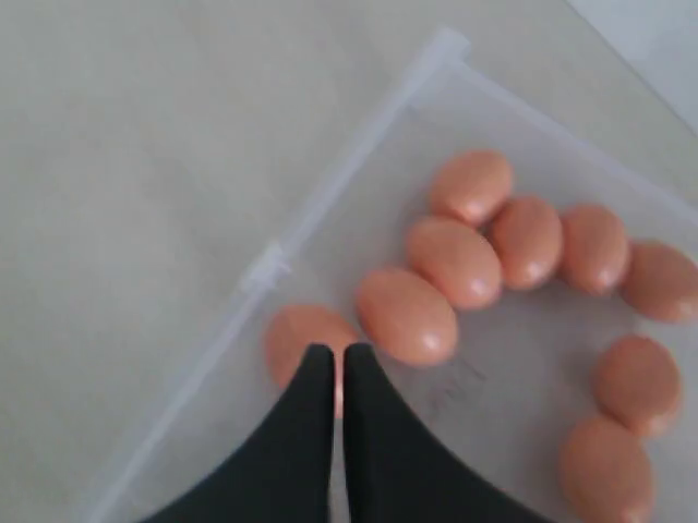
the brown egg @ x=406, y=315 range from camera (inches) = 10.1
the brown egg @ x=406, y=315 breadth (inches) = 2.2
